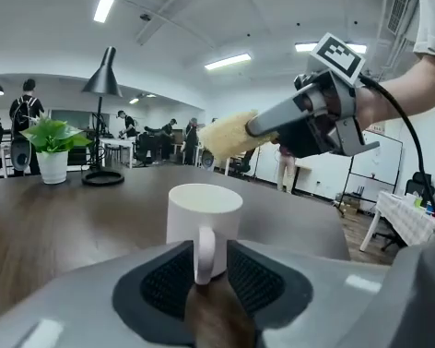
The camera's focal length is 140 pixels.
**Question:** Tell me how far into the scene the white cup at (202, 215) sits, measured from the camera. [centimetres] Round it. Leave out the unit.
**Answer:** 12

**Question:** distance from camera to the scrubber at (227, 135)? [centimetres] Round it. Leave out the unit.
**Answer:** 18

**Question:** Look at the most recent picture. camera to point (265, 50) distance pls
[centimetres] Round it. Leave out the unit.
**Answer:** 254

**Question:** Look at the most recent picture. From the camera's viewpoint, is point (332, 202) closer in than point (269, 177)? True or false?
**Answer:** true

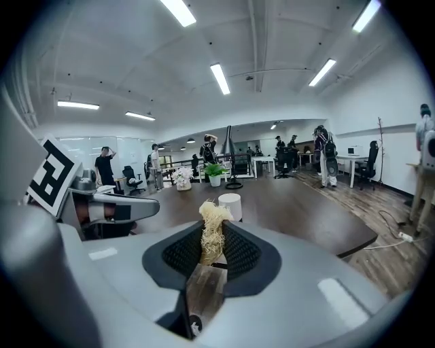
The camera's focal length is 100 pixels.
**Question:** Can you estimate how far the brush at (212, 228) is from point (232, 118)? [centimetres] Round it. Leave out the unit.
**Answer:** 412

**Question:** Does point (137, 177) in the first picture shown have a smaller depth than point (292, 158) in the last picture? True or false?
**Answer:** true

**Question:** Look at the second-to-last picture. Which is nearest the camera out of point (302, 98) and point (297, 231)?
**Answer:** point (302, 98)

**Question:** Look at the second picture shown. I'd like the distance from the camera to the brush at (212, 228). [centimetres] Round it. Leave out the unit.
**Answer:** 10

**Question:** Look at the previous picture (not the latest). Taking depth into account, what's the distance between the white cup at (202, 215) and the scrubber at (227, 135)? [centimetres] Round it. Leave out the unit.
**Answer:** 11

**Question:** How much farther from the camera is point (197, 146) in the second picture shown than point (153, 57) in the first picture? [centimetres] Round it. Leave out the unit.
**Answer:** 228

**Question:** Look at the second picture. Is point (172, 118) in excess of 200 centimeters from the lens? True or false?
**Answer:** true

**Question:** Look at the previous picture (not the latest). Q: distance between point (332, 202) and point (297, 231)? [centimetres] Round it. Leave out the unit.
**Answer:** 356

